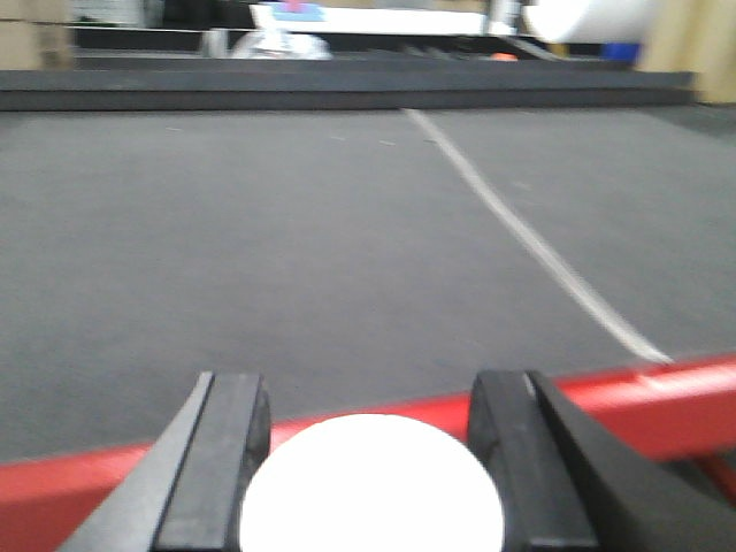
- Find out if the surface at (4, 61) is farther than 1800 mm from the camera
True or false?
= false
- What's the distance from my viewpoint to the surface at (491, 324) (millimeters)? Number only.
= 594
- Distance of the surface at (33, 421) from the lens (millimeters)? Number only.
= 442
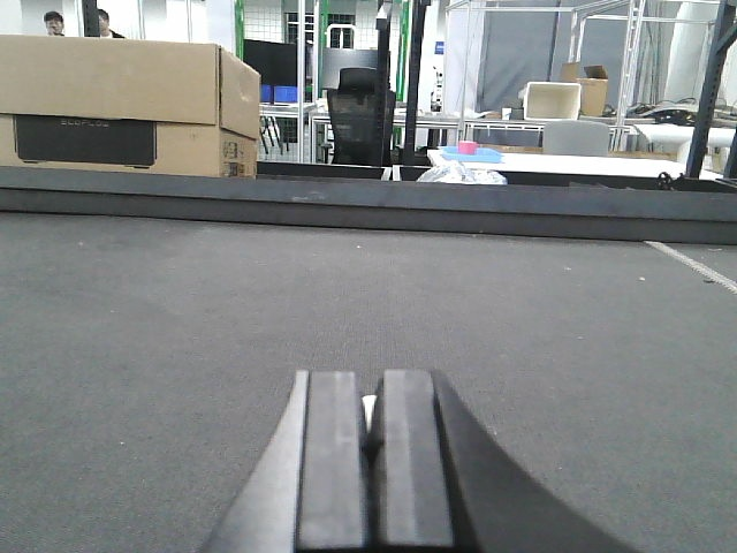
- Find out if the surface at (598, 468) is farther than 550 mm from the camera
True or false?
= false
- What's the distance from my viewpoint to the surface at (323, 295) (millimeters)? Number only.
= 693
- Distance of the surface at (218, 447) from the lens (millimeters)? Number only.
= 398
